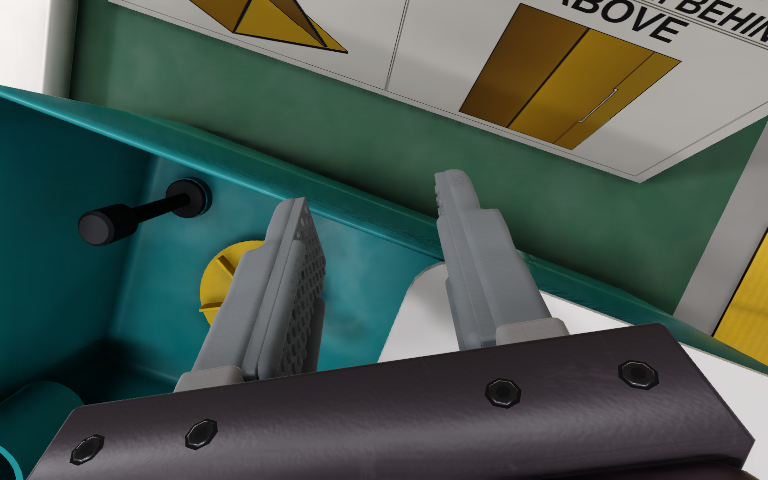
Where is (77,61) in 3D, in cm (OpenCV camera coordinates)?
(-23.3, -13.6, 33.2)

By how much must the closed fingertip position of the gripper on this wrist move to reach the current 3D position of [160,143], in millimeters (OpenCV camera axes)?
(-97, -36, 40)

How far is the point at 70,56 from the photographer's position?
12.79 inches

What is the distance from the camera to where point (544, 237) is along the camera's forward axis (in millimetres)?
358

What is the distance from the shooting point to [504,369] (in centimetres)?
6.2

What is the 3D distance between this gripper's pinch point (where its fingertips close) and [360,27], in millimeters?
170

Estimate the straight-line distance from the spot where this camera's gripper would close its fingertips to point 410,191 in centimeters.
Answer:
20.2

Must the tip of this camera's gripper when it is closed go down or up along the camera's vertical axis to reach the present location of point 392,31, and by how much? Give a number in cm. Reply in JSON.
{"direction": "up", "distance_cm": 11.9}

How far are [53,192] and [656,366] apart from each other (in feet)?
1.02

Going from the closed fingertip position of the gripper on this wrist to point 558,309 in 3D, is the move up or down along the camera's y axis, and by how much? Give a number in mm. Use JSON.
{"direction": "down", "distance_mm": 37}

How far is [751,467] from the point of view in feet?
0.68

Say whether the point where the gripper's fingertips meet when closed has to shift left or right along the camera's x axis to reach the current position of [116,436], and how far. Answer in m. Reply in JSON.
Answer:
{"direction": "left", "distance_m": 0.038}

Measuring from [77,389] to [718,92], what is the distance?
0.48 metres

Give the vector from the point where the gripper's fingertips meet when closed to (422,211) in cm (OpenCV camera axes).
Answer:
(3.4, -1.6, 20.2)

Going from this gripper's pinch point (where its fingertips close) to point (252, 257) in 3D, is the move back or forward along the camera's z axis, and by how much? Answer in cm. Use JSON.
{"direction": "back", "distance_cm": 3.4}

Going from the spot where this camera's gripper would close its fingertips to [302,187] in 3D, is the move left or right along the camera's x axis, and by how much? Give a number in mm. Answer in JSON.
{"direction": "left", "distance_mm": 40}

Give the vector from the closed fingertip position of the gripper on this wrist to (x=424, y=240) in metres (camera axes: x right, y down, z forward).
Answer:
(0.022, 0.007, 0.055)

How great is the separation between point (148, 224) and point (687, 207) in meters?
0.44

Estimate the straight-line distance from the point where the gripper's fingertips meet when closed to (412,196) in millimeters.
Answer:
202

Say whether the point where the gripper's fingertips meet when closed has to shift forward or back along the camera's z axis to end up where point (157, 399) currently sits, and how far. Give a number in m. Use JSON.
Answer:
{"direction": "back", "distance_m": 0.083}
